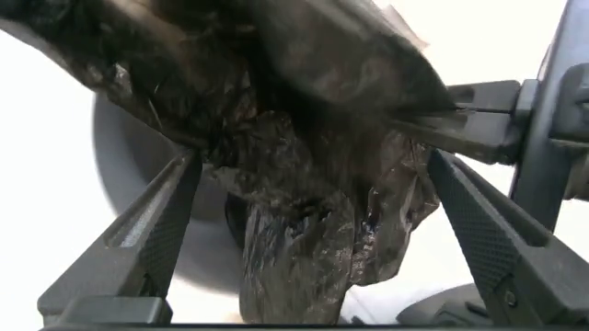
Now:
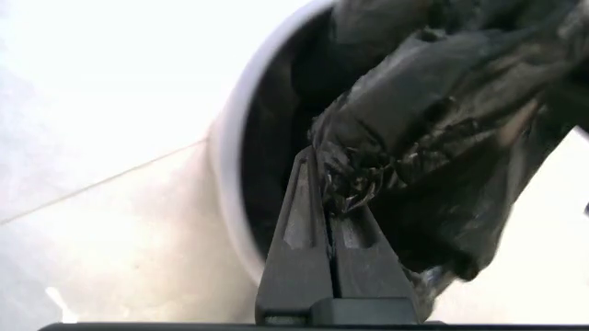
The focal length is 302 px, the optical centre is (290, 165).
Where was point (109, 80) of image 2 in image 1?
[56, 136]
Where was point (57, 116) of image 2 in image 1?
[17, 181]
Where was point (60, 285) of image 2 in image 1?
out of view
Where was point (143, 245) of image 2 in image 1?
hidden
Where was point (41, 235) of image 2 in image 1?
[32, 294]
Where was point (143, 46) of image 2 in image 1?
[78, 97]
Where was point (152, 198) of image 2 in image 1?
hidden
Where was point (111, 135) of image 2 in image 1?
[72, 185]
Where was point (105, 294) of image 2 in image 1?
out of view
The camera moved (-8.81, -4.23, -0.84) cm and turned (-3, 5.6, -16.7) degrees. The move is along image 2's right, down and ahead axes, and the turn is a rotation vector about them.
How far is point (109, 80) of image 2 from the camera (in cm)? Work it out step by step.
Match in image 1: (56, 136)
Lens distortion: small
Without the rotation = (56, 136) rotated by (3, -5.6, 16.7) degrees = (25, 40)
Parallax in x = 25 - 109 = -84 px
Pixels from centre = 25 - 290 = -265 px
Depth = (focal length * move right - pixels from centre * move ahead) / parallax = (302 * (-8.81) - (-265) * (-0.84)) / (-84) = (-2660.62 - 222.6) / (-84) = -2883.22 / (-84) = 34.3 cm
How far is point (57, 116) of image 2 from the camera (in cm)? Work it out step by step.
Match in image 1: (17, 181)
Lens distortion: small
Without the rotation = (17, 181) rotated by (3, -5.6, 16.7) degrees = (-33, 74)
Parallax in x = -33 - 57 = -90 px
Pixels from centre = -33 - 290 = -323 px
Depth = (focal length * move right - pixels from centre * move ahead) / parallax = (302 * (-8.81) - (-323) * (-0.84)) / (-90) = (-2660.62 - 271.32) / (-90) = -2931.94 / (-90) = 32.6 cm
